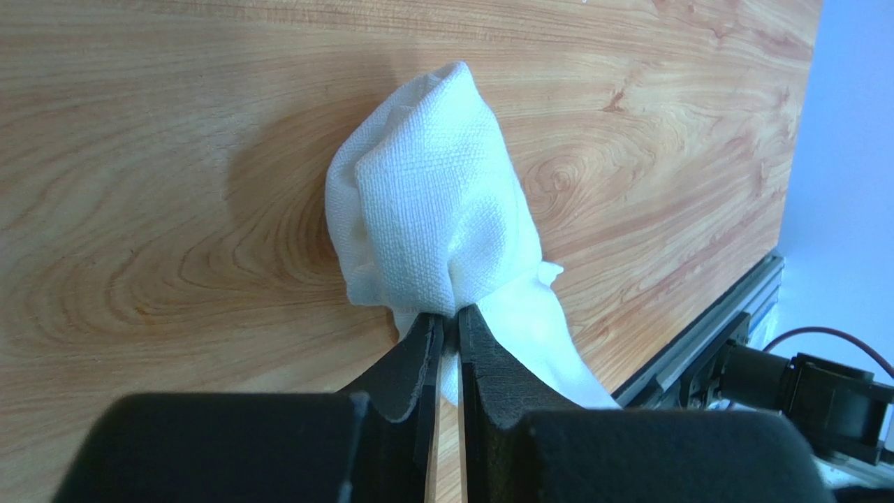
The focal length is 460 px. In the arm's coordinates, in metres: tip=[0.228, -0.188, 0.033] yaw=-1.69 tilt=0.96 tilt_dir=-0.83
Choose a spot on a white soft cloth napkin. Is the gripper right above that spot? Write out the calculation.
White soft cloth napkin: pixel (433, 231)
Where the gripper would land: (397, 294)
Offset right in the image ≈ -0.017 m (measured in the arm's xy plane; from this camera angle, the point appears right of the landing spot)
Offset up in the image ≈ 0.029 m
Image right, in the arm's axes = (cos(yaw), sin(yaw)) = (cos(-1.69), sin(-1.69)) = (-0.119, -0.993)
Image up, in the arm's axes = (-sin(yaw), cos(yaw)) = (0.993, -0.119)
Move = offset right × image right + offset up × image up = -0.017 × (-0.119, -0.993) + 0.029 × (0.993, -0.119) = (0.031, 0.013) m
New position = tip + move = (0.228, -0.188) + (0.031, 0.013) = (0.259, -0.175) m
Distance to move = √(0.031² + 0.013²) = 0.034 m
Lined up (within 0.02 m)? 0.034 ≥ 0.02, so no
